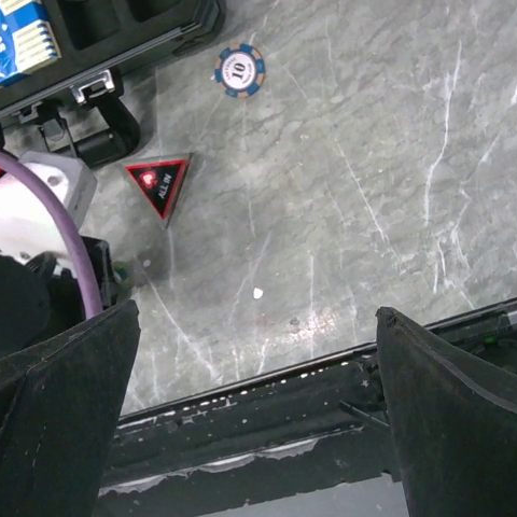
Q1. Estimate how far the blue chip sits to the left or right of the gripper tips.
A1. For the blue chip: 2.1 centimeters to the left.

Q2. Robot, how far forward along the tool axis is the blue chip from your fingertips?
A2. 26.6 centimeters or so.

